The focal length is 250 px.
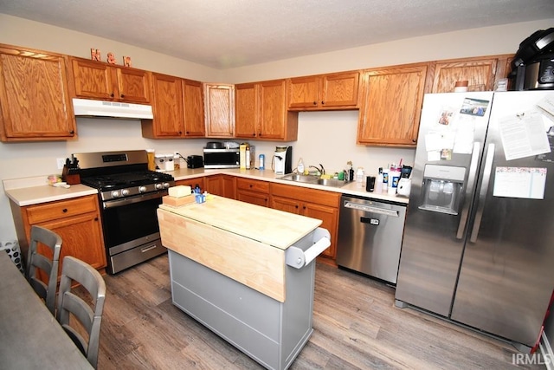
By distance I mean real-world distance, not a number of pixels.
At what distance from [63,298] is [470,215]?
8.55 ft

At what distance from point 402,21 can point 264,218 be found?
2.27 metres

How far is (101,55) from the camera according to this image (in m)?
2.96

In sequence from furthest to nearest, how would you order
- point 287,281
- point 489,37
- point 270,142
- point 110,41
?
1. point 270,142
2. point 110,41
3. point 489,37
4. point 287,281

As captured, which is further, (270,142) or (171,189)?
(270,142)

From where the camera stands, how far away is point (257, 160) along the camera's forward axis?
14.0 ft

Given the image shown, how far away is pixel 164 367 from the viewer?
168 cm

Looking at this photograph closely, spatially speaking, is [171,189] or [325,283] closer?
[171,189]

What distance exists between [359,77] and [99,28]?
2.89 m

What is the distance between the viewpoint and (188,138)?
3818 mm

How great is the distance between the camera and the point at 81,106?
8.60 feet

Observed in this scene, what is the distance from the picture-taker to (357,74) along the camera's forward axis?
282 cm

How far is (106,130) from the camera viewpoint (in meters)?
3.14

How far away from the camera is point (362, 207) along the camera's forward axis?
2609 millimetres

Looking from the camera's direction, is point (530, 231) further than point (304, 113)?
No

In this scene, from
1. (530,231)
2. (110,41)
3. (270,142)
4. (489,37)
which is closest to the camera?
(530,231)

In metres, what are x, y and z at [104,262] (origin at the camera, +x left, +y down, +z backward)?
(1.86, 0.83, -2.66)

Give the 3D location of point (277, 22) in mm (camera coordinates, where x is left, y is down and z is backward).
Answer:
(-4, -1605, -2445)

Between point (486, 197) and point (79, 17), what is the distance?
3949 mm

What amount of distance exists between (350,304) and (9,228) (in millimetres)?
3564

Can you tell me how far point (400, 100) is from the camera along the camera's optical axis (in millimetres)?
2592

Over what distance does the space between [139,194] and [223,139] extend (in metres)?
2.03

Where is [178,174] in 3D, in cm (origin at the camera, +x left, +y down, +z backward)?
(139, -15, -349)
